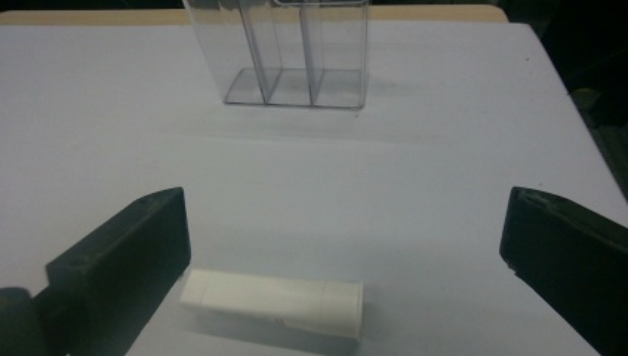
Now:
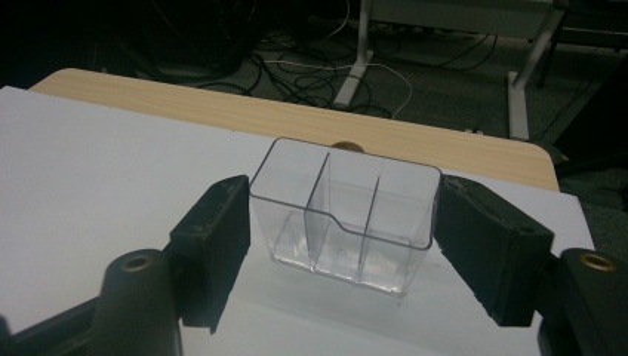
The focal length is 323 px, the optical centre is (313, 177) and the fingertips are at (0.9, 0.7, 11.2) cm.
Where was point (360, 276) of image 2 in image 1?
[315, 100]
